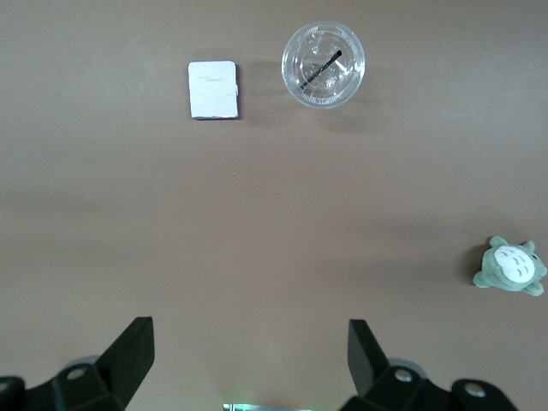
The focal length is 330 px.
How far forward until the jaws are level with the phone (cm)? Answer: Around 38 centimetres to go.
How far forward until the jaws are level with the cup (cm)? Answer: Around 26 centimetres to go.
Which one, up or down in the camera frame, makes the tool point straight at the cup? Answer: Up in the wrist-cam view.
